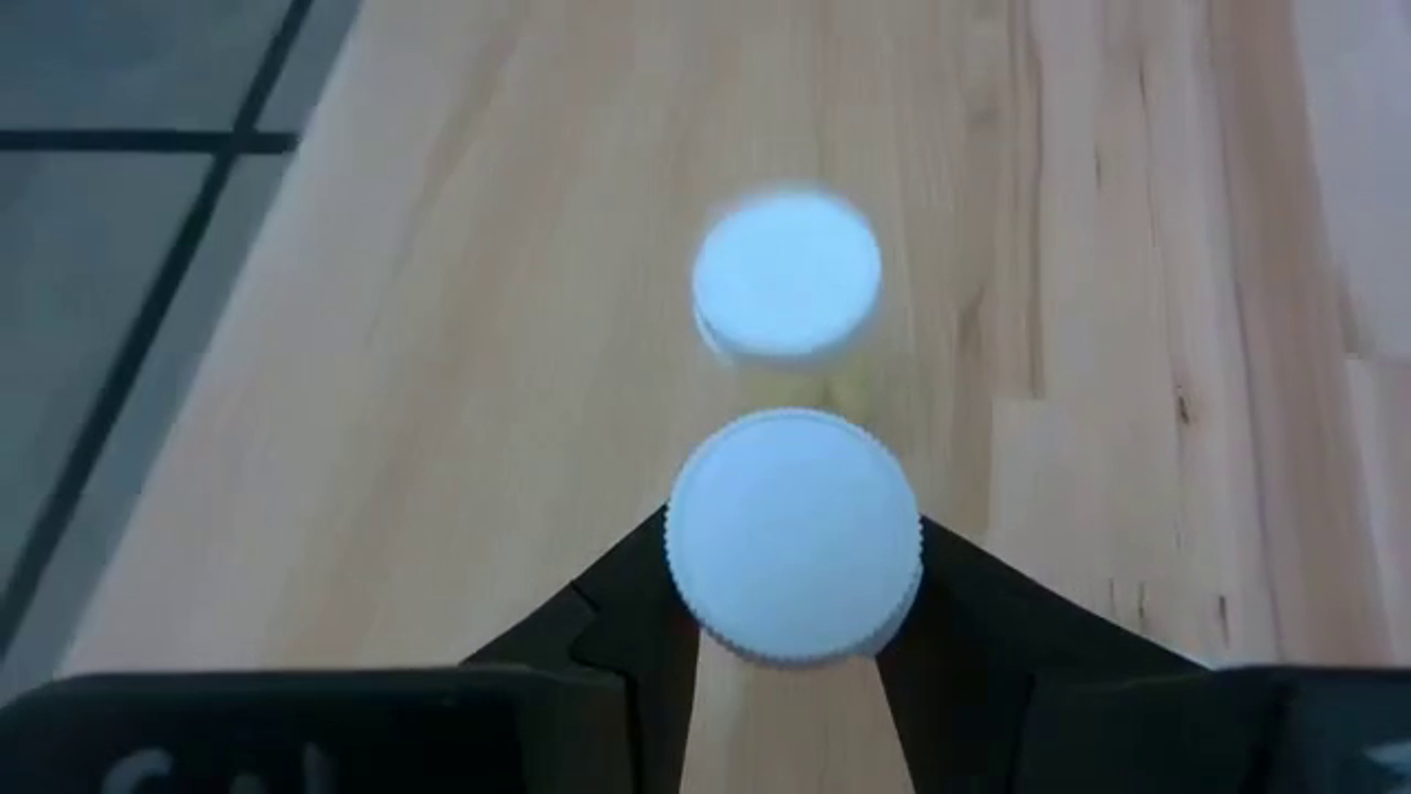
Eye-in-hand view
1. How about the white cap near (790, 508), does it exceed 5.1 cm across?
nope
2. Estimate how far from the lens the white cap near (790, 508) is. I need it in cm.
7.4 cm
